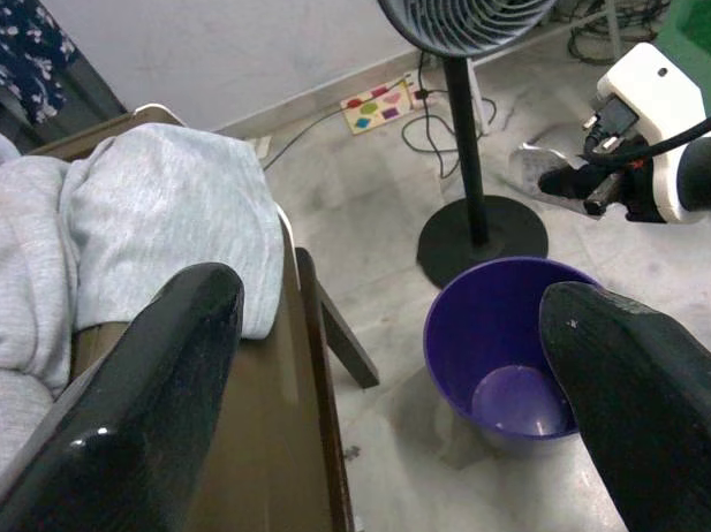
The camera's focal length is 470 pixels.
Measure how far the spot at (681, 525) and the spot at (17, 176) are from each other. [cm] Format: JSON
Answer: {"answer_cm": 37.5}
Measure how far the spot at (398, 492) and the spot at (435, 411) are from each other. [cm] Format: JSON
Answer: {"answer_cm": 16.1}
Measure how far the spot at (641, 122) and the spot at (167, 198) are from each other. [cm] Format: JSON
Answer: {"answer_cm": 30.8}
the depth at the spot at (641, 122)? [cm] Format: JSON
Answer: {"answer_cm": 27.8}
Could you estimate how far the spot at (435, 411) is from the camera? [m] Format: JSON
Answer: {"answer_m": 0.904}
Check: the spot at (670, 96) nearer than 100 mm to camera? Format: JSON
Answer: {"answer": false}
